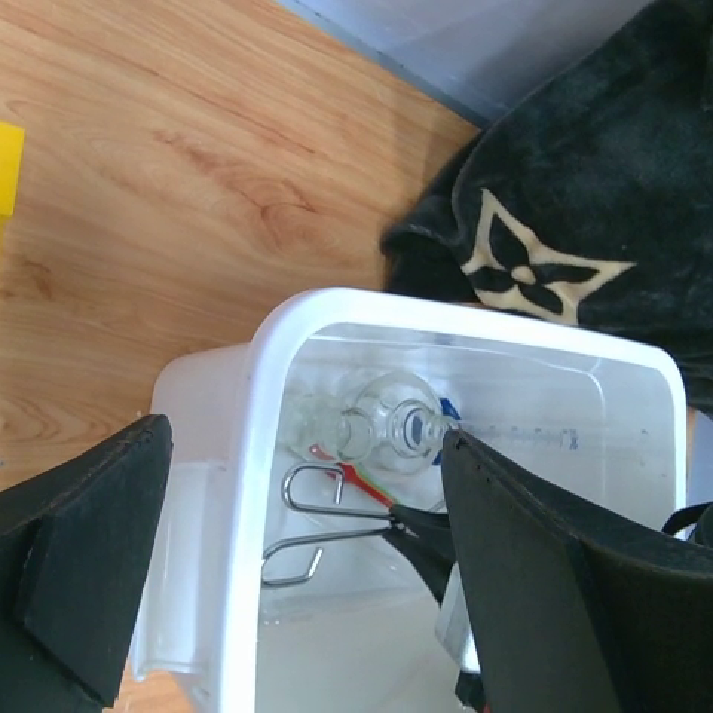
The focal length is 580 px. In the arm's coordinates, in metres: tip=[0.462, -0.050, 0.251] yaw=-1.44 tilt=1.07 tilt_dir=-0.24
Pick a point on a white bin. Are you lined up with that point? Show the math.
White bin: at (345, 642)
Where the gripper would land, going straight down: (91, 415)
Offset right in the image ≈ 0.200 m
Offset up in the image ≈ -0.175 m
Image right, in the arm's axes = (cos(yaw), sin(yaw)) = (cos(-1.44), sin(-1.44)) = (0.130, -0.991)
Image up, in the arm's axes = (-sin(yaw), cos(yaw)) = (0.991, 0.130)
Move = offset right * image right + offset up * image up = 0.200 * (0.130, -0.991) + (-0.175) * (0.991, 0.130) = (-0.147, -0.221) m
Goal = tip + move = (0.462, -0.050) + (-0.147, -0.221) = (0.315, -0.271) m
Length of the move = sqrt((-0.147)^2 + (-0.221)^2) = 0.265 m
Lined up (within 0.02 m)? 0.265 >= 0.02, so no
